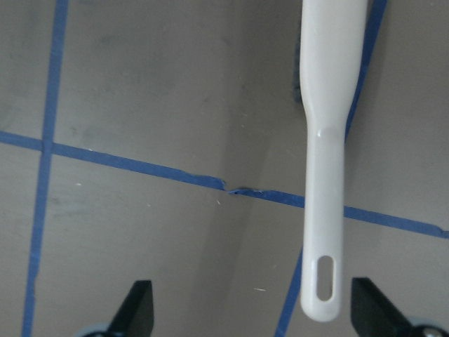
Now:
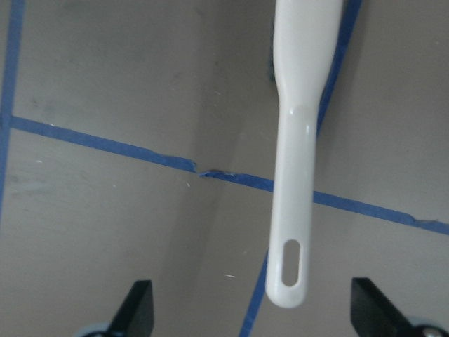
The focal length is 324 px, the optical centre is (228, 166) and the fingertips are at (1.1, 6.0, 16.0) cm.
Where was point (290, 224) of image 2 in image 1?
[323, 241]
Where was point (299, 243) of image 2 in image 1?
[333, 259]
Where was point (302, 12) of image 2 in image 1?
[327, 40]
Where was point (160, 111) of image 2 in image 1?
[190, 133]
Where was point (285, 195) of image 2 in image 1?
[317, 213]
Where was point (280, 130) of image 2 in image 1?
[310, 151]
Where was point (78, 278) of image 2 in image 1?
[115, 294]
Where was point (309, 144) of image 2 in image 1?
[337, 164]
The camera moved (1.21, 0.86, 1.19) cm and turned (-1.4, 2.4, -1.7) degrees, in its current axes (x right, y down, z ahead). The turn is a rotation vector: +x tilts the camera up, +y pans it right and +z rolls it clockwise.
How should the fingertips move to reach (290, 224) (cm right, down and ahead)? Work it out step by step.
Same point in image 1: (323, 241)
Lens distortion: small
Corrected for the turn = (323, 241) rotated by (1.4, -2.4, 1.7) degrees = (306, 234)
Parallax in x = 306 - 290 = 16 px
Pixels from centre = 306 - 228 = 78 px
Depth = (focal length * move right - pixels from centre * move ahead) / parallax = (324 * 1.21 - 78 * 1.19) / 16 = (392.04 - 92.82) / 16 = 299.22 / 16 = 18.7 cm
Right of the camera = (x - centre x) * depth / focal length = (290 - 228) * 18.7 / 324 = 3.6 cm
Down from the camera = (y - centre y) * depth / focal length = (224 - 166) * 18.7 / 324 = 3.3 cm
Offset = (right, down, depth) - fingertips = (3.6, 3.3, 18.7) - (1.1, 6.0, 16.0) = (2.5, -2.7, 2.7) cm
Between the fingers? no
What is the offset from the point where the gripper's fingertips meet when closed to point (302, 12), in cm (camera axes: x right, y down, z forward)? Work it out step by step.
Same point in image 1: (327, 40)
Lens distortion: small
Corrected for the turn = (327, 40) rotated by (1.4, -2.4, 1.7) degrees = (317, 35)
Parallax in y = 35 - 12 = 23 px
Pixels from centre = 35 - 166 = -131 px
Depth = (focal length * move down - pixels from centre * move ahead) / parallax = (324 * 0.86 - (-131) * 1.19) / 23 = (278.64 - (-155.89)) / 23 = 434.53 / 23 = 18.9 cm
Right of the camera = (x - centre x) * depth / focal length = (302 - 228) * 18.9 / 324 = 4.3 cm
Down from the camera = (y - centre y) * depth / focal length = (12 - 166) * 18.9 / 324 = -9.0 cm
Offset = (right, down, depth) - fingertips = (4.3, -9.0, 18.9) - (1.1, 6.0, 16.0) = (3.2, -15.0, 2.9) cm
Between the fingers? no
